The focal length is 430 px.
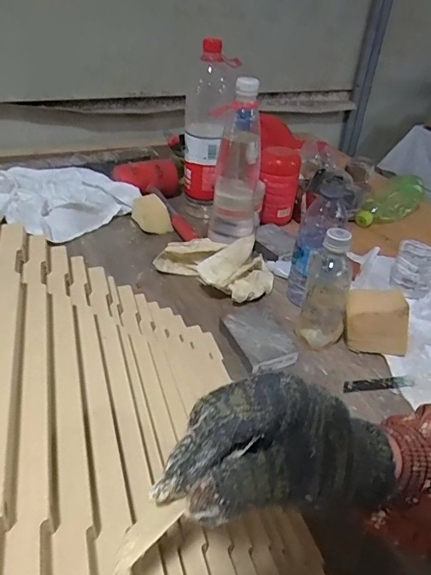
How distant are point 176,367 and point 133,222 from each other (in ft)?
1.515

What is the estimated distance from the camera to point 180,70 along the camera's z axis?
1.278 metres

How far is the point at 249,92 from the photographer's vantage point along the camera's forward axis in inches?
23.67

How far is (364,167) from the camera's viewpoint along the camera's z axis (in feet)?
3.078

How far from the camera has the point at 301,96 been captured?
4.313ft

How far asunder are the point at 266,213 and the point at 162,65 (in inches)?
29.57

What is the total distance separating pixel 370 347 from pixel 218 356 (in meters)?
0.205

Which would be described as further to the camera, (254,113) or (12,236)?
(254,113)

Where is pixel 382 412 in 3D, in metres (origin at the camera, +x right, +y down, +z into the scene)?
(0.196, 0.146, 0.500)

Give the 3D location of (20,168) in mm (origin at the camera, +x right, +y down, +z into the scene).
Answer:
(-407, -249, 889)

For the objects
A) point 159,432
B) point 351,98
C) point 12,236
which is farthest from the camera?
point 351,98

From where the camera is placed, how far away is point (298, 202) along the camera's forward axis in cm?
87.0

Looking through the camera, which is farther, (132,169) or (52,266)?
(132,169)

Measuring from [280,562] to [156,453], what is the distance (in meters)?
0.125

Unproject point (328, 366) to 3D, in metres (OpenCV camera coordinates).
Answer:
(0.147, 0.103, 0.555)

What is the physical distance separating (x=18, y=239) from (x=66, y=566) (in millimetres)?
285

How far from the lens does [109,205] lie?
0.834 meters

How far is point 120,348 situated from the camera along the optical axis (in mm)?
388

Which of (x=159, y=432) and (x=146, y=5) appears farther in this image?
(x=146, y=5)

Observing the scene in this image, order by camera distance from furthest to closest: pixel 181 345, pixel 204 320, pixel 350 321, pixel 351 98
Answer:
1. pixel 351 98
2. pixel 204 320
3. pixel 350 321
4. pixel 181 345

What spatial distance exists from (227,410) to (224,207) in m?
0.552

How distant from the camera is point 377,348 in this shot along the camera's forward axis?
566mm

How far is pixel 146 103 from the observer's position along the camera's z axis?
1198mm
